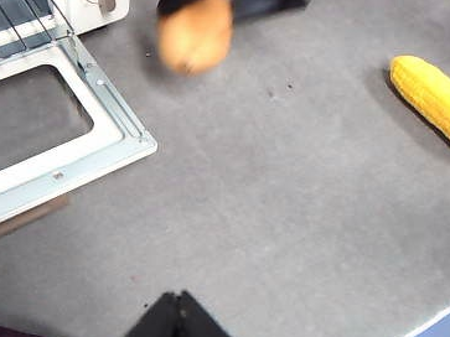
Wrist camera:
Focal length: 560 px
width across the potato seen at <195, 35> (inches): 3.0
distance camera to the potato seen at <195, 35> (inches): 20.1
